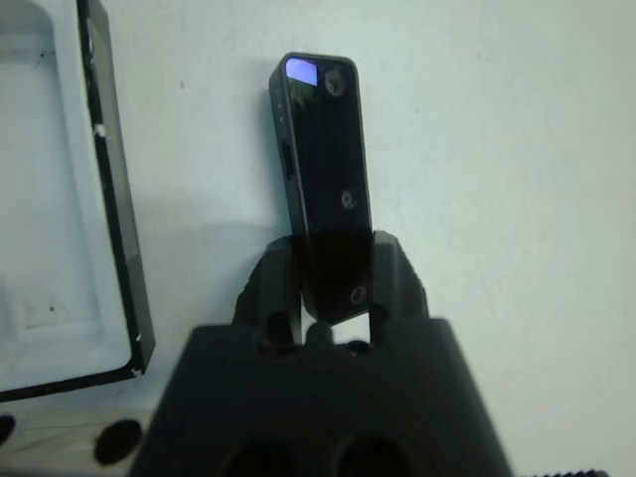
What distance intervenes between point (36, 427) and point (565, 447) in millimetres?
296

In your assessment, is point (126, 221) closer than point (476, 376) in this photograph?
Yes

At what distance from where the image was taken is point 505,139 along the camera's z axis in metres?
0.133

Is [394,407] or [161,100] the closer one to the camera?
[394,407]

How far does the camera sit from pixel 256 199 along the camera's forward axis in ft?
0.334

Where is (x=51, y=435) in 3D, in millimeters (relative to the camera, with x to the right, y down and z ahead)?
(-92, 60, 94)

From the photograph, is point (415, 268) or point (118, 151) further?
point (415, 268)

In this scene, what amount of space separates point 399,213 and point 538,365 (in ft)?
0.441

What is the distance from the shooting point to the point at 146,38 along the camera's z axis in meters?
0.083

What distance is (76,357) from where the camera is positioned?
7.6cm

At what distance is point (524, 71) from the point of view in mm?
129

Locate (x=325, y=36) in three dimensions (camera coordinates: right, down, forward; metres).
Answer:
(-0.001, -0.074, 0.099)

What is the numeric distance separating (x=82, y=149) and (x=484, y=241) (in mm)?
151

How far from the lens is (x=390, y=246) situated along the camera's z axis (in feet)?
0.309

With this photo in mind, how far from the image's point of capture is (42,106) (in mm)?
76

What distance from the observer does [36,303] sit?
83 millimetres

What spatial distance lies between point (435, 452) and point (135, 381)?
101 mm

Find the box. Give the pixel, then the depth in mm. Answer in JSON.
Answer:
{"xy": [60, 190], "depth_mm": 80}
